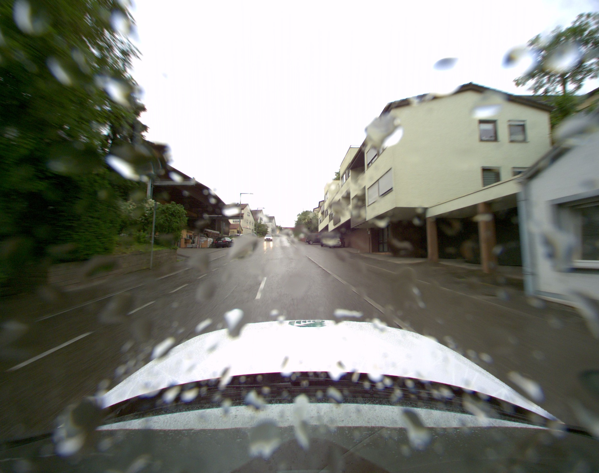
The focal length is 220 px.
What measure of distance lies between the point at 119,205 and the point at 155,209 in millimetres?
5031

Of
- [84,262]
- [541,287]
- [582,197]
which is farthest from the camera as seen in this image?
[84,262]

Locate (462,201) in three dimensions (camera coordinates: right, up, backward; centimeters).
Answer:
(667, 141, -942)

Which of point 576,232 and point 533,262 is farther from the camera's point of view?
point 533,262

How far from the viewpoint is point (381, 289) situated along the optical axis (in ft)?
20.5

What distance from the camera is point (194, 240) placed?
3008cm

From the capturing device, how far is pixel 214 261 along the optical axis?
14.7 metres

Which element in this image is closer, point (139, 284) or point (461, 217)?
point (139, 284)

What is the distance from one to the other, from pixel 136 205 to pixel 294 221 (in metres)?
45.4

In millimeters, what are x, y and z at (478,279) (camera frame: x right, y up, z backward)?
(5834, -1461, -7482)

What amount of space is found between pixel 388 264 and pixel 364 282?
4780 mm

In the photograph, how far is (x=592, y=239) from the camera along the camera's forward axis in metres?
4.15

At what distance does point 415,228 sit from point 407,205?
6.01 metres

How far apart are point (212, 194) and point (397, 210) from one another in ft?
95.5

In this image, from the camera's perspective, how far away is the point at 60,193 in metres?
6.25

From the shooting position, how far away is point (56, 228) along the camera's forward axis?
6.36 metres

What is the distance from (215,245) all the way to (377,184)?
22.3 m

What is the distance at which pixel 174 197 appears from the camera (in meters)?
34.9

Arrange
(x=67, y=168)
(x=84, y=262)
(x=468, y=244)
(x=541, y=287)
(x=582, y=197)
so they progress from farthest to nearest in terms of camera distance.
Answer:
(x=468, y=244) → (x=84, y=262) → (x=67, y=168) → (x=541, y=287) → (x=582, y=197)

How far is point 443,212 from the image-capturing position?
416 inches

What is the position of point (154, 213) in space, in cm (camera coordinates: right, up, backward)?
(-715, 101, -1070)

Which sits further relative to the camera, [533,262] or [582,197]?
[533,262]

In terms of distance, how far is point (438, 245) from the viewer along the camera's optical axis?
458 inches
